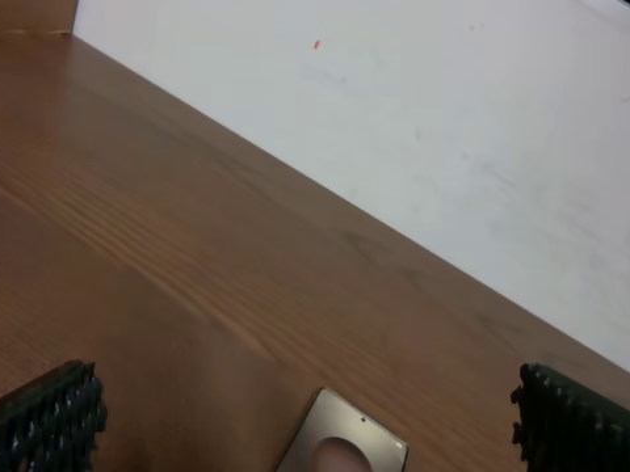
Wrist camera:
Input: Need depth of pixel (378, 92) from the camera. Answer in mm. Format: JSON
Output: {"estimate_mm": 548}
Input: Which is further into the scene, pixel (348, 421) or pixel (609, 50)? Format: JSON
Output: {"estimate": "pixel (609, 50)"}
Input: Please report the distance between the lens and pixel (253, 47). Answer in mm. Format: JSON
Output: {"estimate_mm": 567}
Input: Which is the more faraway one, pixel (49, 401) or pixel (519, 227)? Format: JSON
Output: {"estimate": "pixel (519, 227)"}
Input: Estimate depth: pixel (26, 352). Answer in mm. Format: JSON
Output: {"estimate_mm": 242}
